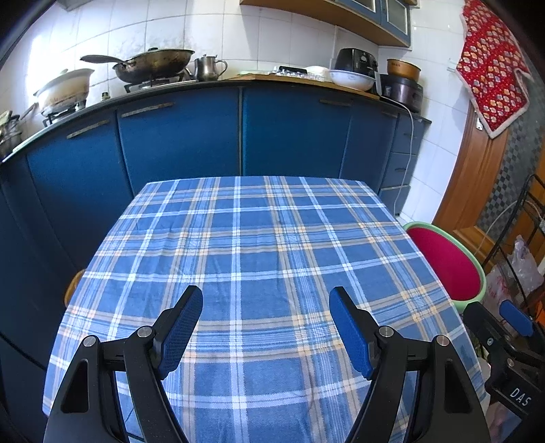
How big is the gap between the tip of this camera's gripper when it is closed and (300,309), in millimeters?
112

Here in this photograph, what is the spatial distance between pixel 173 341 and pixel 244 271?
194 millimetres

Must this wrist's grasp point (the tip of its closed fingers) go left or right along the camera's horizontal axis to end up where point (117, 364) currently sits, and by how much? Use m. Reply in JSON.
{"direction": "left", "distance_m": 0.059}

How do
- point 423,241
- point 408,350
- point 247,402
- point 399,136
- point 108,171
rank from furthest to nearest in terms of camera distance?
point 399,136, point 108,171, point 423,241, point 247,402, point 408,350

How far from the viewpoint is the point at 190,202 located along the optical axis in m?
0.391

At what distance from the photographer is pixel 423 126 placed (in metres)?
0.949

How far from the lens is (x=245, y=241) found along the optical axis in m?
0.310

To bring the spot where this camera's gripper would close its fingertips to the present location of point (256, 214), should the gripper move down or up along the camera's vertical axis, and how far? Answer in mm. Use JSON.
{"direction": "up", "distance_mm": 67}

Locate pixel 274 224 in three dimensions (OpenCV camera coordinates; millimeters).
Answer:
(11, -14, 342)

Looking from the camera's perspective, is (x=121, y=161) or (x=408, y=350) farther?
(x=121, y=161)

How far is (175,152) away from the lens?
559 millimetres

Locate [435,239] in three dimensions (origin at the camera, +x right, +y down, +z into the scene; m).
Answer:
(0.421, 0.017, 0.403)

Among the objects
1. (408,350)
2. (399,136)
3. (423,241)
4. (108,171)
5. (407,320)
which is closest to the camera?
(408,350)

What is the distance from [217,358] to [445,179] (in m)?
1.522

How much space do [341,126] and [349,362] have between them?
830 mm

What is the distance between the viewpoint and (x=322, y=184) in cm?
46.9

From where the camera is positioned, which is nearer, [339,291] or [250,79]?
[339,291]

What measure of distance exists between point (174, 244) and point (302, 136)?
2.009 feet

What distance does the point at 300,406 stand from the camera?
0.138m

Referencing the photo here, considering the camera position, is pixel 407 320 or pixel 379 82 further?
pixel 379 82

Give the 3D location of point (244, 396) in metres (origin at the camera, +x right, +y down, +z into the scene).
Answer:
(-0.022, 0.147, 0.146)

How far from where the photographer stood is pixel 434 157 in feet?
3.268

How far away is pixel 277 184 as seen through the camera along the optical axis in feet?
1.505

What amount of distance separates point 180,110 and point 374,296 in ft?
2.068

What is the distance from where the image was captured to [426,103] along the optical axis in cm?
87.9

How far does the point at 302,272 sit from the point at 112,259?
0.291 meters

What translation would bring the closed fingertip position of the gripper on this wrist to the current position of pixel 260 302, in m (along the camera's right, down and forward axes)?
(-0.008, 0.044, 0.100)
